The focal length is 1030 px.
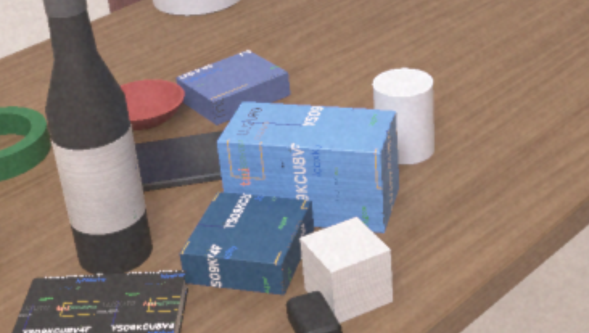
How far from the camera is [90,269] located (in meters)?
0.82

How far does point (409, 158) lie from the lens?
91.4cm

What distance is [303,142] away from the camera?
0.82 meters

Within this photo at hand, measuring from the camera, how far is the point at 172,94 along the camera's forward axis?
1.04 metres

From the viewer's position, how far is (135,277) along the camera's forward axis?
783 mm

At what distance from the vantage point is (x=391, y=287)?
75.4 centimetres

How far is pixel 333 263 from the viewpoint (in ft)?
2.39

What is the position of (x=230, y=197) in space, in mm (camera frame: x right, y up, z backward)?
(-52, -25, -843)

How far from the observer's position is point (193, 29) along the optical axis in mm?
1206

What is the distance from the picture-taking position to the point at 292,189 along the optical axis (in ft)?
2.74
